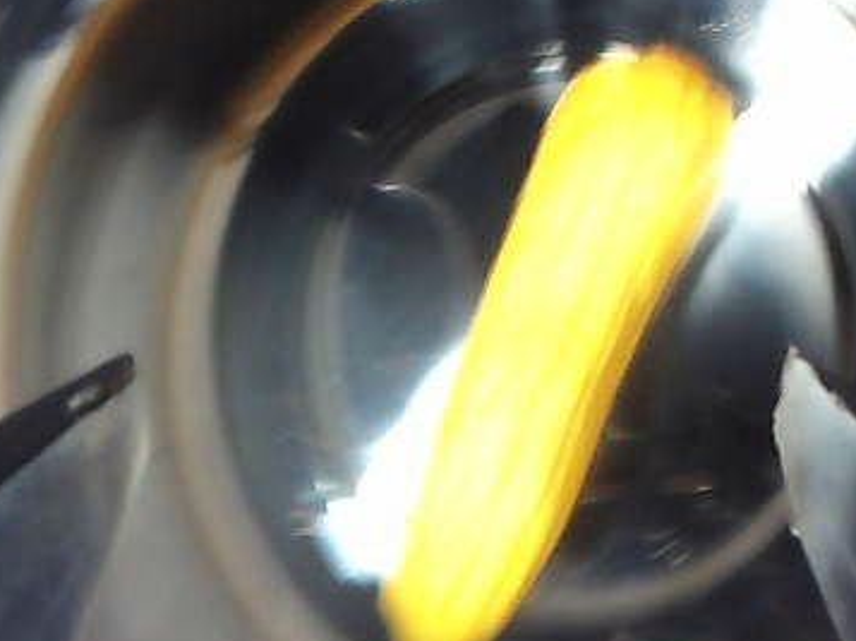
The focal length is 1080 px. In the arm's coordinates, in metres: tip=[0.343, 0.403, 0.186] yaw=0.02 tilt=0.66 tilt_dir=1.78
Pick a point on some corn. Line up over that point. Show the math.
Corn: pixel (617, 195)
Spot straight below the gripper: (524, 421)
Gap right in the image ≈ 0.021 m
Gap up in the image ≈ 0.049 m
Image right, in the arm's axes = (cos(yaw), sin(yaw)) = (cos(0.02), sin(0.02)) = (1.000, 0.020)
Image up, in the arm's axes = (-sin(yaw), cos(yaw)) = (-0.020, 1.000)
Move = gap right * image right + gap up * image up = 0.021 * (1.000, 0.020) + 0.049 * (-0.020, 1.000) = (0.020, 0.049) m
New position = tip + move = (0.343, 0.403) + (0.020, 0.049) = (0.363, 0.452) m
Length of the move = sqrt(0.020^2 + 0.049^2) = 0.053 m
Already lined up (within 0.02 m)? 0.053 >= 0.02, so no
